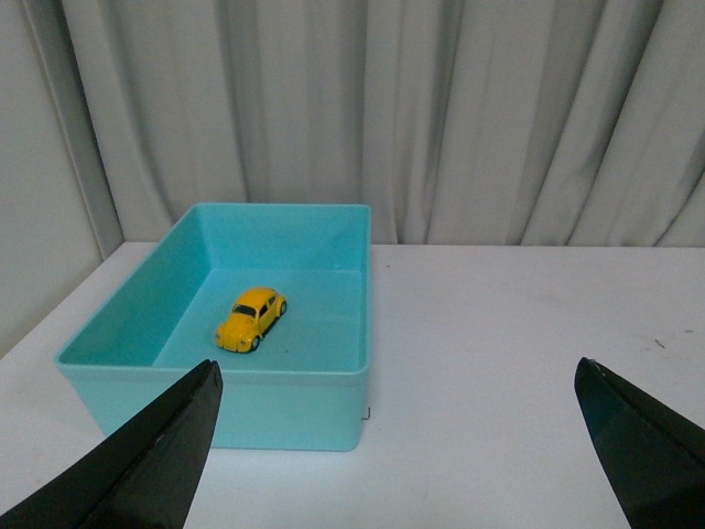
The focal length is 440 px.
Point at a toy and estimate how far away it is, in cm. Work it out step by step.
Position in the image: (260, 305)
Edge pixels: (227, 348), (272, 290)
Size in pixels = √((272 - 227)² + (348 - 290)²) = 73 px
Physical size ≈ 8.3 cm
Distance = focal length × physical size / size in pixels = 440 × 8.3 / 73 = 50.0 cm
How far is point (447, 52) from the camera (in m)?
0.517
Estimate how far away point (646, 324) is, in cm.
54.3
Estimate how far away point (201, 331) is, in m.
0.510
